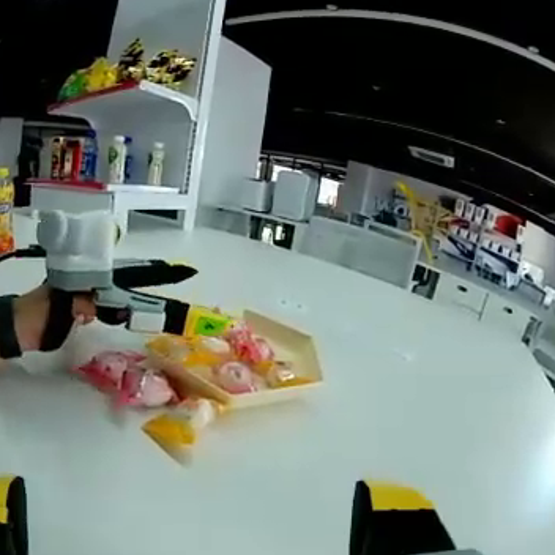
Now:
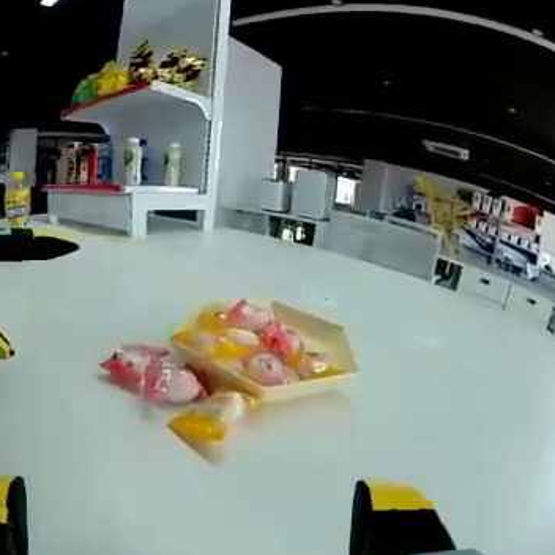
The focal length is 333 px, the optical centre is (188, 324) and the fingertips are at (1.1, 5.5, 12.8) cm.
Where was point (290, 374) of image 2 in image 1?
[259, 381]
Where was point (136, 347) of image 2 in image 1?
[113, 352]
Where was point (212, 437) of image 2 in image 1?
[182, 441]
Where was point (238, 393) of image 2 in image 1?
[207, 400]
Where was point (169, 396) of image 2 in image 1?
[143, 401]
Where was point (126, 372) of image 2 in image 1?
[104, 377]
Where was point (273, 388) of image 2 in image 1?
[241, 396]
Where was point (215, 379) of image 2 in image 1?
[186, 385]
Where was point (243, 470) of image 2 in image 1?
[212, 474]
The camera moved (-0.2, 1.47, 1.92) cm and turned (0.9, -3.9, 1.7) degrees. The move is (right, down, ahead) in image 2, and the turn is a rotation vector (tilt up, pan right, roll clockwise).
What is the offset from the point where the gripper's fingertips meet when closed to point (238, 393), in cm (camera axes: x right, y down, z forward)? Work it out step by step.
Same point in image 1: (207, 400)
Lens distortion: small
Without the rotation = (207, 400) rotated by (-0.9, 3.9, -1.7) degrees = (232, 405)
Disparity in y = 405 − 393 = 12 px
Pixels from centre = 405 − 324 = 81 px
Depth = (focal length × move down − pixels from centre × move ahead) ÷ disparity = (333 × 1.47 − 81 × 1.92) ÷ 12 = (489.51 − 155.52) ÷ 12 = 333.99 ÷ 12 = 27.8 cm
Right of the camera ≈ 4.3 cm
Down from the camera ≈ 5.9 cm
Offset = (right, down, depth) − fingertips = (4.3, 5.9, 27.8) − (1.1, 5.5, 12.8) = (3.2, 0.4, 15.0) cm
Between the fingers? no
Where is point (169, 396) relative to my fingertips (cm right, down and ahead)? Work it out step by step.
Same point in image 1: (143, 401)
Lens distortion: too large to triangulate
Depth by eye ≈ 27.8 cm
Right of the camera = (x − centre x) × depth ÷ focal length = (169 − 188) × 27.8 ÷ 333 = -1.6 cm
Down from the camera = (y − centre y) × depth ÷ focal length = (396 − 324) × 27.8 ÷ 333 = 6.0 cm
Offset = (right, down, depth) − fingertips = (-1.6, 6.0, 27.8) − (1.1, 5.5, 12.8) = (-2.7, 0.5, 15.0) cm
Between the fingers? no
